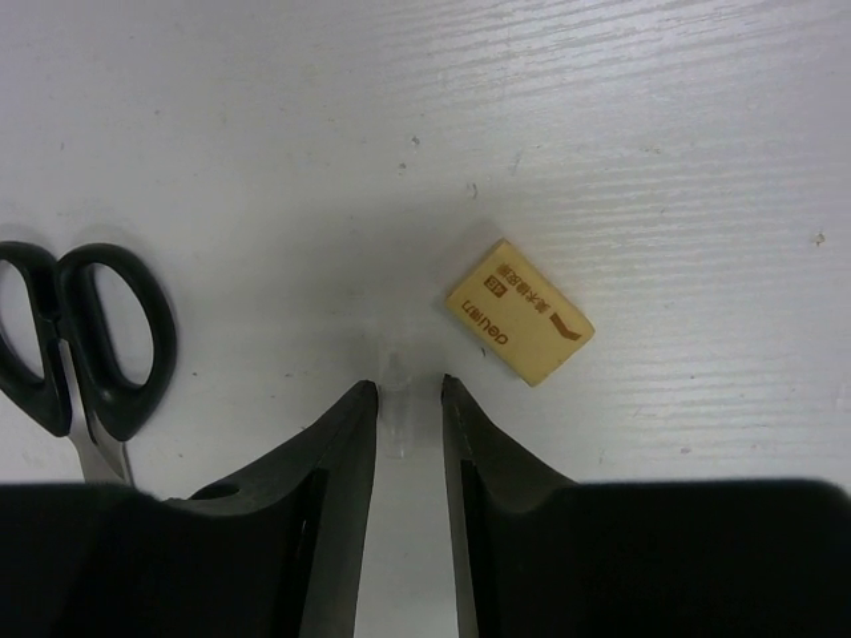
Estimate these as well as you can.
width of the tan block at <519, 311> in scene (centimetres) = 2.2
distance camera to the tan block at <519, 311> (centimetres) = 12.9
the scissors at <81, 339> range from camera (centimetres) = 15.2
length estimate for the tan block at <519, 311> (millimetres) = 33
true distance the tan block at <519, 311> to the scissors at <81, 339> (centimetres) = 12.6
